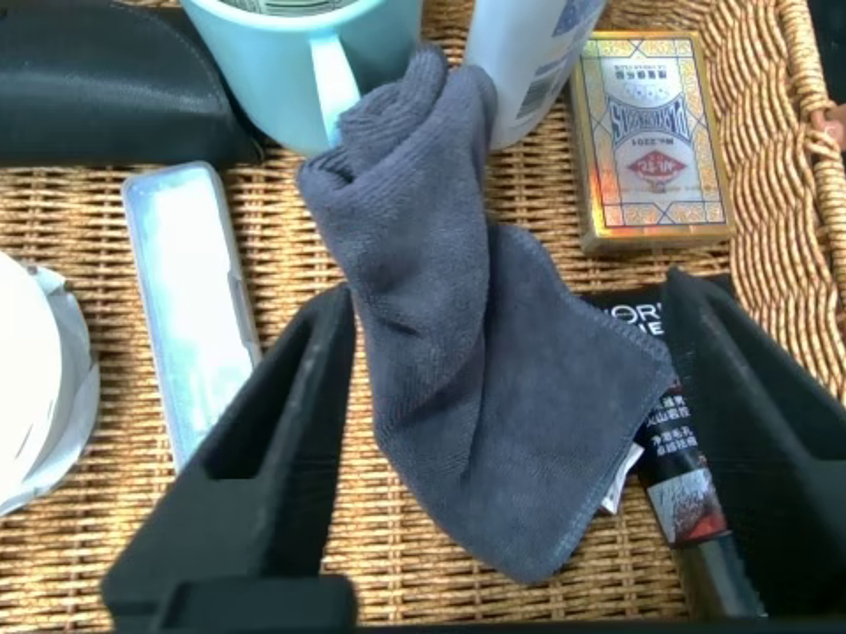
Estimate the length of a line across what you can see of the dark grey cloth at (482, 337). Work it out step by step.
Physical size ~ 15.0 cm
Opposite edges: (341, 118), (595, 510)
Size in pixels = sqrt((595 - 341)**2 + (510 - 118)**2) = 467 px
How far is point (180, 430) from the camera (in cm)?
19.8
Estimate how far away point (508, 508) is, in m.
0.192
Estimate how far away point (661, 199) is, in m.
0.236
